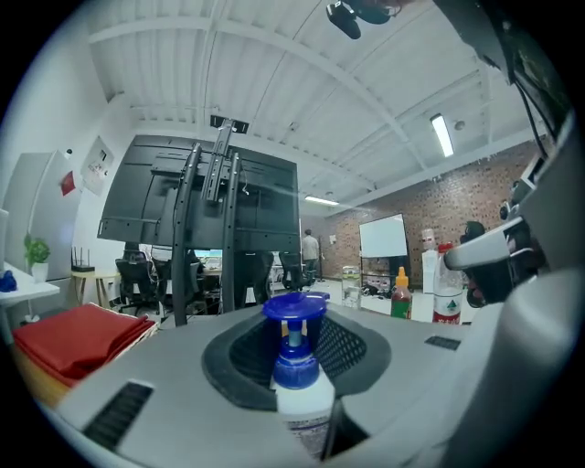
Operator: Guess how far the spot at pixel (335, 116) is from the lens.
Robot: About 196.1 centimeters
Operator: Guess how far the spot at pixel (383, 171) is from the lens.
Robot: About 352.9 centimeters
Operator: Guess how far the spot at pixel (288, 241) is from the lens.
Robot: About 93.5 centimeters
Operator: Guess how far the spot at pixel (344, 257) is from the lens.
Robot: About 527.2 centimeters
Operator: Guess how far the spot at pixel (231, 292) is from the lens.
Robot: About 62.5 centimeters
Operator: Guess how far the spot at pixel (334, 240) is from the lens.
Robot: About 587.4 centimeters
